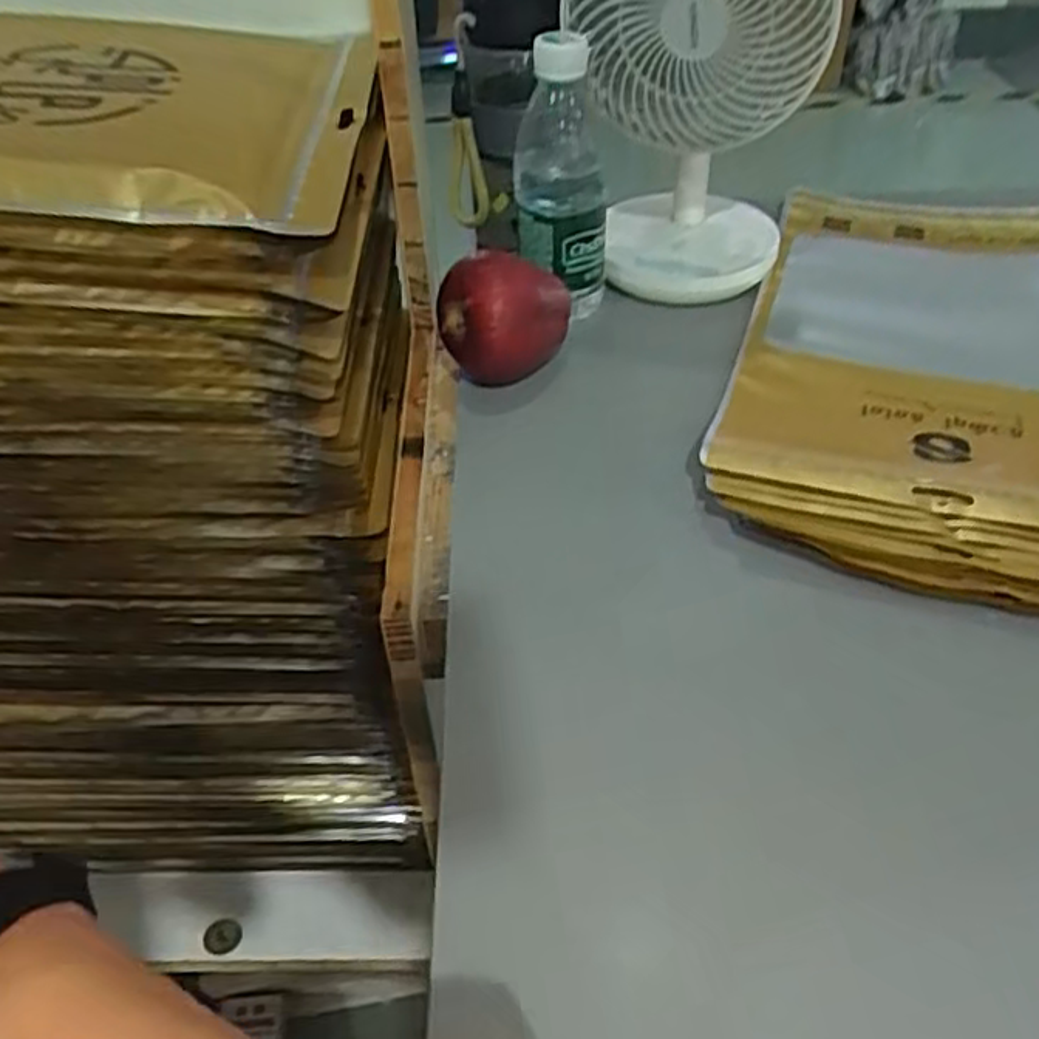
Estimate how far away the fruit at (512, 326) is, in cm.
61.0
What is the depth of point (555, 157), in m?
0.59
